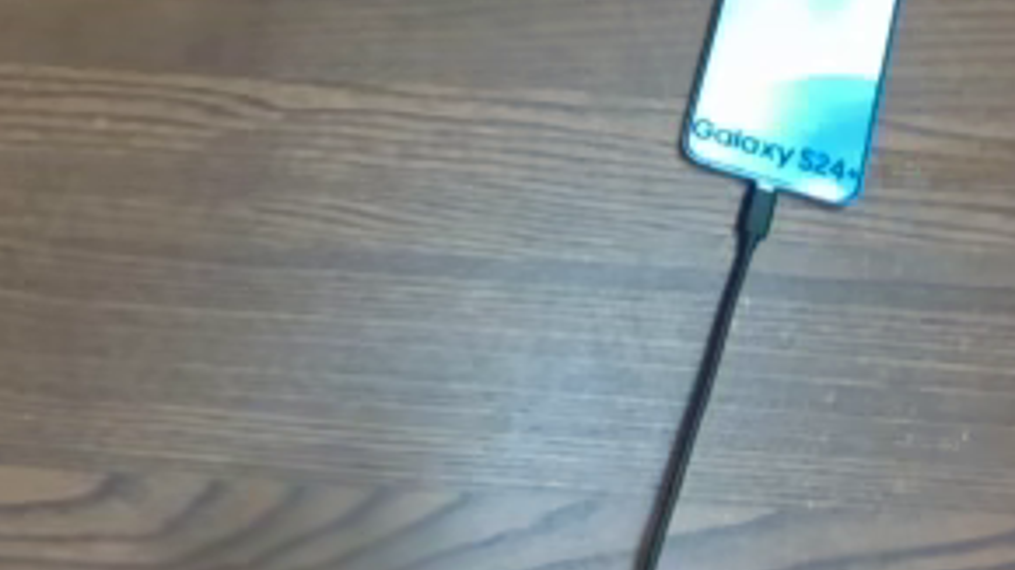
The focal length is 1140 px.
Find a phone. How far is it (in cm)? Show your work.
Position in the image: (778, 124)
Endpoints: (720, 1), (886, 44)
Span in the image = √((886 - 720)² + (44 - 1)²) = 171 px
Real span ≈ 7.3 cm
Depth = focal length × real span / span in the image = 1140 × 7.3 / 171 = 48.7 cm
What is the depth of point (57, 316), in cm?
44.3
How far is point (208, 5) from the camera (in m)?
0.487
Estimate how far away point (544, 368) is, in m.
0.446
